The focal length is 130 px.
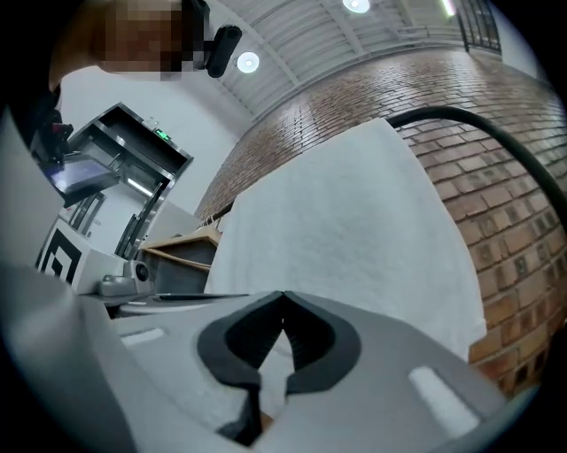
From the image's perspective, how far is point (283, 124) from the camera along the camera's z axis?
4.352 ft

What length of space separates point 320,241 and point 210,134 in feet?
11.745

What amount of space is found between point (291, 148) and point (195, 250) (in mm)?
823

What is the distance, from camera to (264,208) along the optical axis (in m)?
0.254

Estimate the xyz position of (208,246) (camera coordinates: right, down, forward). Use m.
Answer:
(-0.265, 0.076, 0.430)

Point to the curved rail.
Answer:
[478, 124]

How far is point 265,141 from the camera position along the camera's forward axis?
135.6 cm

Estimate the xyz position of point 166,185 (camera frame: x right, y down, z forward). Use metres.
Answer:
(-1.987, -0.665, 1.771)

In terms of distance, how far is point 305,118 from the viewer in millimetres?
1023

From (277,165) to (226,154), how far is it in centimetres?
263.5

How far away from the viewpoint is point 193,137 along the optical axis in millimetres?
2190

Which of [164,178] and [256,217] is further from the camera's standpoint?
[164,178]

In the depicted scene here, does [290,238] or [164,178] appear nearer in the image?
[290,238]

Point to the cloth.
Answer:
[345, 229]

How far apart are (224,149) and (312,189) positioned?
337.2 centimetres

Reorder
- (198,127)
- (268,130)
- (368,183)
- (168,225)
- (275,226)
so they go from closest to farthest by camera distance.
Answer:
(368,183) → (275,226) → (168,225) → (268,130) → (198,127)

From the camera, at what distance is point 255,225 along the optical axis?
0.810 ft

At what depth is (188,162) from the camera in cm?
203.8

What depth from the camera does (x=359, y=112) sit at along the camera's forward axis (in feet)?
1.934
